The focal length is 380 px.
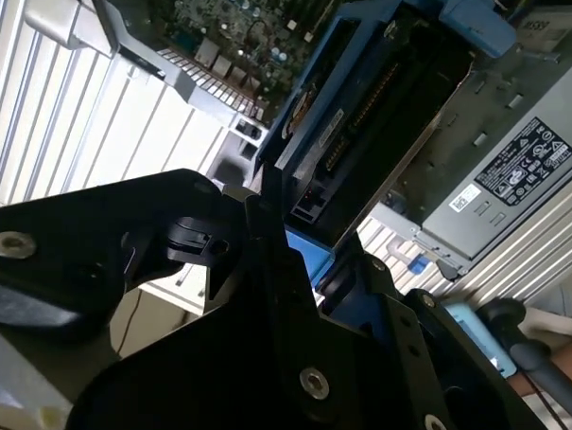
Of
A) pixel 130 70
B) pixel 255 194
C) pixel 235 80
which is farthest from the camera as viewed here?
pixel 130 70

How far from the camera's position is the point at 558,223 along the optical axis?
0.521m

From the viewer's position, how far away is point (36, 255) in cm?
6.7

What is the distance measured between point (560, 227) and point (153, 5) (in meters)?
0.593

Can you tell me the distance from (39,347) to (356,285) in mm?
82

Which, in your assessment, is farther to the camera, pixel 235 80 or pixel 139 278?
pixel 235 80

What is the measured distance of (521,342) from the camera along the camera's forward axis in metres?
0.560

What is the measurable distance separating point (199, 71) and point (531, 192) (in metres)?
0.314

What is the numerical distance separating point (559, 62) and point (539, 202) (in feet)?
0.369

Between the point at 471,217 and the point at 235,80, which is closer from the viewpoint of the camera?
the point at 471,217

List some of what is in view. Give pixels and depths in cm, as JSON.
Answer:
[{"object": "disk", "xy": [365, 122], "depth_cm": 12.4}]

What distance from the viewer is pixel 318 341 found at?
2.88 inches

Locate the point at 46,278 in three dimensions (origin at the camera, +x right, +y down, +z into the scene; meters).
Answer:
(-0.041, 0.011, 0.064)

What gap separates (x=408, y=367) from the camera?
0.077m

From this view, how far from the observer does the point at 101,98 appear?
0.448 meters

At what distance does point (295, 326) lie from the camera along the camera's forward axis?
7.4 centimetres

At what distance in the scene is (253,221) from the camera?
4.05 inches

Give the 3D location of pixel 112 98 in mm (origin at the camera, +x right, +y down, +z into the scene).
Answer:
(-209, -139, 448)
